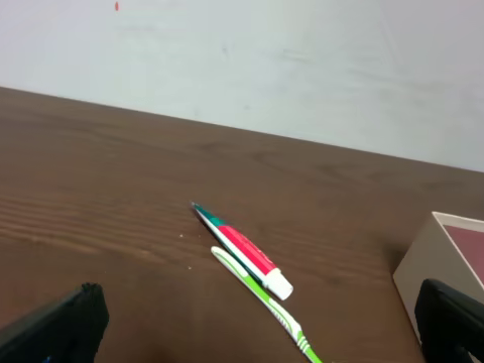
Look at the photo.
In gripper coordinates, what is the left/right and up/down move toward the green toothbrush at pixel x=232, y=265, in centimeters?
Left: 2.0 centimeters and down: 14.0 centimeters.
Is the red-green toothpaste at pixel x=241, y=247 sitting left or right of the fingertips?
Left.
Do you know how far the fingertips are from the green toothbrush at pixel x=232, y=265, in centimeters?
Approx. 22.8 centimeters.
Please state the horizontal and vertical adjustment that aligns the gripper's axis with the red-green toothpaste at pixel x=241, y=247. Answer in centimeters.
Left: 1.2 centimeters and down: 13.0 centimeters.
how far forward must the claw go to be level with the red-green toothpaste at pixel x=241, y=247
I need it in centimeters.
Approx. 19.4 centimeters.
